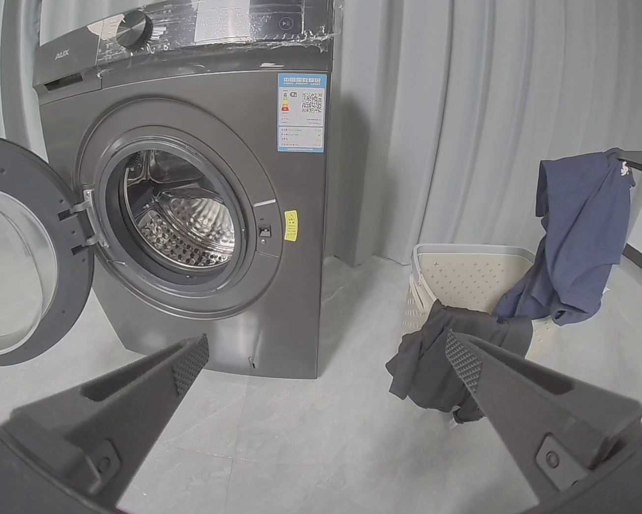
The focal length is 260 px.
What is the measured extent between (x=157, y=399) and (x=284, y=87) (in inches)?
14.13

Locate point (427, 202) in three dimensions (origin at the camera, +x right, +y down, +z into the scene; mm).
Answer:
(465, -228, 1044)

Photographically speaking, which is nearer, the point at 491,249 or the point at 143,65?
the point at 143,65

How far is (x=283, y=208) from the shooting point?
1.325 ft

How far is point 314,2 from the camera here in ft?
0.756

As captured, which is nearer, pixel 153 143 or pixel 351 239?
pixel 153 143

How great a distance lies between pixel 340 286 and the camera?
1.066 m

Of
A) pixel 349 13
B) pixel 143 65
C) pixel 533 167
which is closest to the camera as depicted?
pixel 143 65

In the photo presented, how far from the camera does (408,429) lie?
58.3cm

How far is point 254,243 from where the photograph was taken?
0.454m

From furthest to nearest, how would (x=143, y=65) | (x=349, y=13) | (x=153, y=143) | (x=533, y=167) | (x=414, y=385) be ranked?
(x=533, y=167)
(x=349, y=13)
(x=414, y=385)
(x=153, y=143)
(x=143, y=65)

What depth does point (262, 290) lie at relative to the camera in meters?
0.511

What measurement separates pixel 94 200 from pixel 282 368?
0.595m

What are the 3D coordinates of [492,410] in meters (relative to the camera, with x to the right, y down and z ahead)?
(0.058, 0.055, 0.073)

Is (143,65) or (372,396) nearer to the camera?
(143,65)

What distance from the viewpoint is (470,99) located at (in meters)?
0.760

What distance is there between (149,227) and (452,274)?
83.1cm

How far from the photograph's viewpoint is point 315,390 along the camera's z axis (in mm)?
685

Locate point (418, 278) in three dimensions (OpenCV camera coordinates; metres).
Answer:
(0.217, 0.052, 0.553)

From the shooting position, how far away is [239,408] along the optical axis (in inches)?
24.49

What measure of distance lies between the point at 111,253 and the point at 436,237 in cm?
119.3

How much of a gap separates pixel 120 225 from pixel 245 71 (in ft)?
1.430

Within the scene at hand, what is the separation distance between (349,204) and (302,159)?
68.3 centimetres
